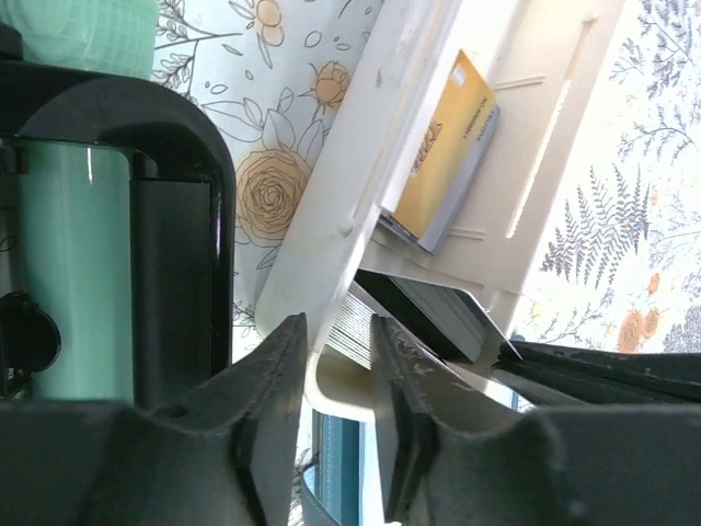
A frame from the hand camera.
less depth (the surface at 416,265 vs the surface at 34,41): surface at 34,41
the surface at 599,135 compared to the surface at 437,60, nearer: surface at 437,60
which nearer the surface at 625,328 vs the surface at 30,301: surface at 30,301
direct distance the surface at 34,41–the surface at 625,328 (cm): 44.9
